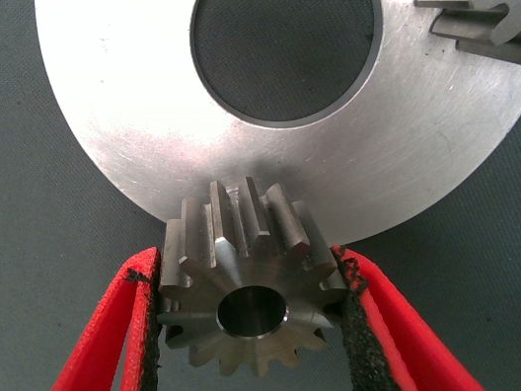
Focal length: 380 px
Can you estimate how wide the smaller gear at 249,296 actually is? It measures about 3.9cm.
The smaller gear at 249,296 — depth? Close to 8.7cm.
